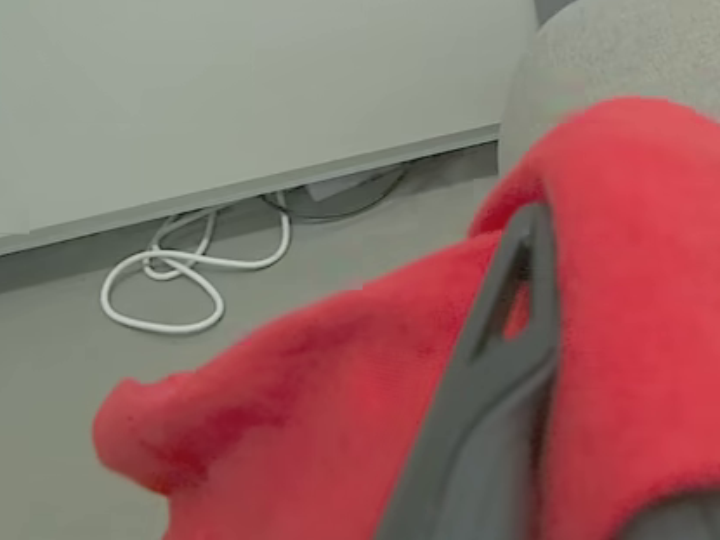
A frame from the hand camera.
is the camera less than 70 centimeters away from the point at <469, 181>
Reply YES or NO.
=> NO
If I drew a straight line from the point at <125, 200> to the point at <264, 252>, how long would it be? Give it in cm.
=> 14.0 centimeters
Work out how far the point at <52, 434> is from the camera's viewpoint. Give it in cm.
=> 82.8 centimeters
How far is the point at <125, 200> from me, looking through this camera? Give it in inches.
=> 35.7 inches
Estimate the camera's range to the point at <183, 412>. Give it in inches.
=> 5.6 inches
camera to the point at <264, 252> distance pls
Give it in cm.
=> 93.6 centimeters
